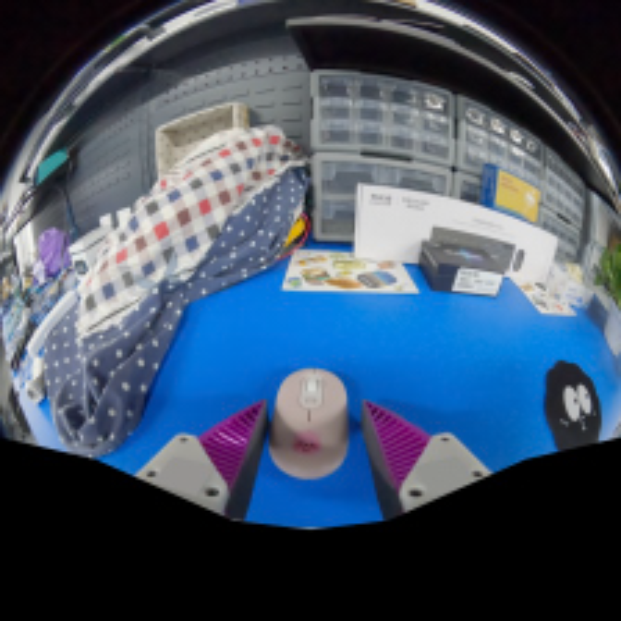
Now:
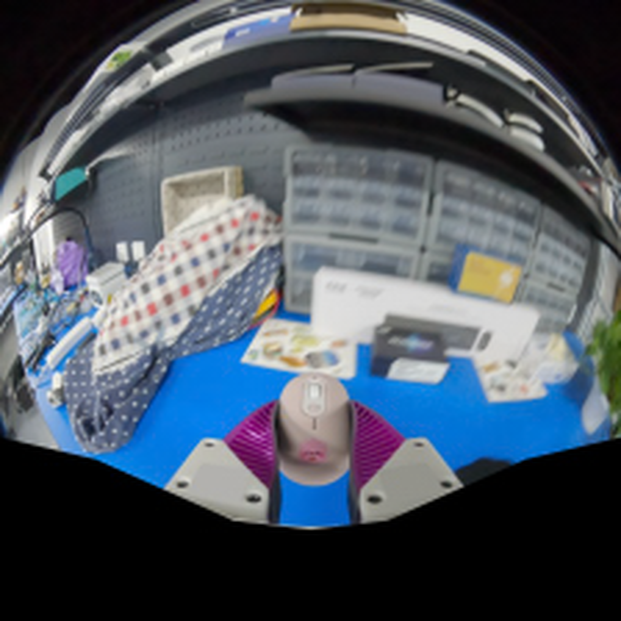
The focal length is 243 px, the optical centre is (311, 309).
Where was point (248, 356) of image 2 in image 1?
[287, 283]
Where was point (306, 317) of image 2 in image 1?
[340, 245]
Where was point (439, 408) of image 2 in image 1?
[507, 318]
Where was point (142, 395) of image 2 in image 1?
[151, 348]
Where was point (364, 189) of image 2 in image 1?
[394, 112]
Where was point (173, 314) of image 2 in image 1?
[189, 237]
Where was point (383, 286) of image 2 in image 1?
[429, 198]
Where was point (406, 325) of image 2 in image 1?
[453, 240]
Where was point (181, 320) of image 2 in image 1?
[199, 245]
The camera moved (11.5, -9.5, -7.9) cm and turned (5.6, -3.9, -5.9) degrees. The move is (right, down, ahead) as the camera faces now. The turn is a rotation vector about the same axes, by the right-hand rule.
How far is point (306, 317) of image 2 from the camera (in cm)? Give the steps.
In image 1: (340, 245)
Lens distortion: small
Without the rotation = (340, 245) rotated by (-5.6, 3.9, 5.9) degrees = (361, 273)
Parallax in x = 361 - 306 = 55 px
Pixels from centre = 361 - 311 = 50 px
Depth = (focal length * move right - pixels from centre * move ahead) / parallax = (243 * 11.5 - 50 * (-7.9)) / 55 = (2794.5 - (-395)) / 55 = 3189.5 / 55 = 58.0 cm
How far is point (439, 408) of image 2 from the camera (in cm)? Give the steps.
In image 1: (507, 318)
Lens distortion: too large to triangulate
Depth: about 35.0 cm
